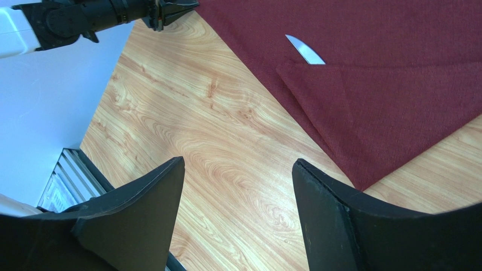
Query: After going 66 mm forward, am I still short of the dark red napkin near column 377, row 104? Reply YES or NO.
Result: YES
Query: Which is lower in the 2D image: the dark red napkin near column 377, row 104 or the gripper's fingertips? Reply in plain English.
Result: The gripper's fingertips are lower in the 2D image.
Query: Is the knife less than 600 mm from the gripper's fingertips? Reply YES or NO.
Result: YES
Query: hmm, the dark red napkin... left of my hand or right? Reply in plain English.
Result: I'd say right.
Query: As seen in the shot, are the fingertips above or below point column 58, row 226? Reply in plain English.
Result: The fingertips appear above point column 58, row 226 in the shot.
